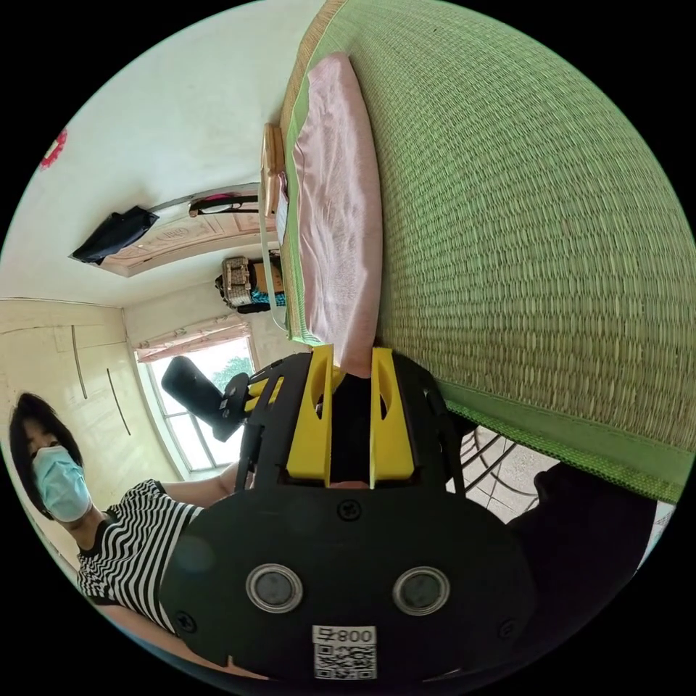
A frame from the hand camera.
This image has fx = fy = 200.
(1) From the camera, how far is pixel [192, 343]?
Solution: About 2.34 meters.
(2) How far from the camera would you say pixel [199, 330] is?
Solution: About 2.32 meters from the camera.
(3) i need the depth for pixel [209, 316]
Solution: I'd say 2.40 meters.
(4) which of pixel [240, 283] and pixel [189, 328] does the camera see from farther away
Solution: Probably pixel [189, 328].
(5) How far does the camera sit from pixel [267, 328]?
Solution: Around 2.69 meters.
